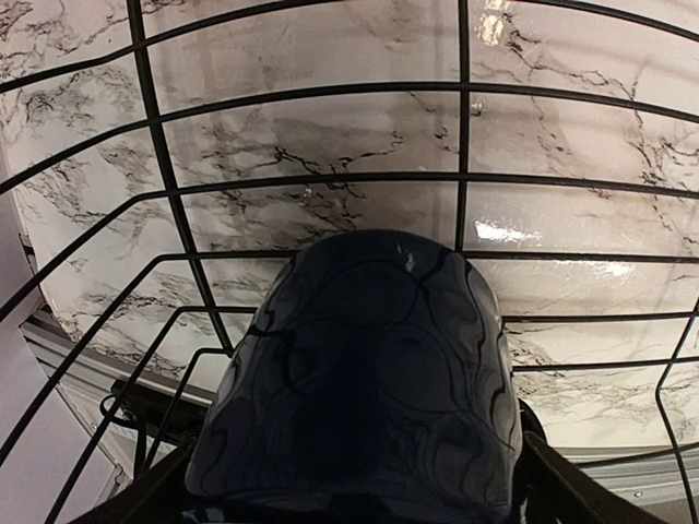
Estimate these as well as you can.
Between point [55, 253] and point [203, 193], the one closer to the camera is point [203, 193].
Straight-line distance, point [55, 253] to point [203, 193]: 13.0 cm.
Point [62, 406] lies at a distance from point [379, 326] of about 40.5 cm.
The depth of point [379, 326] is 8.2 cm.
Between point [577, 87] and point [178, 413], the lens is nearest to point [577, 87].
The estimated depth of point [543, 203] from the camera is 12.4 cm.
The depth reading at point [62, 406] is 29.0 cm.
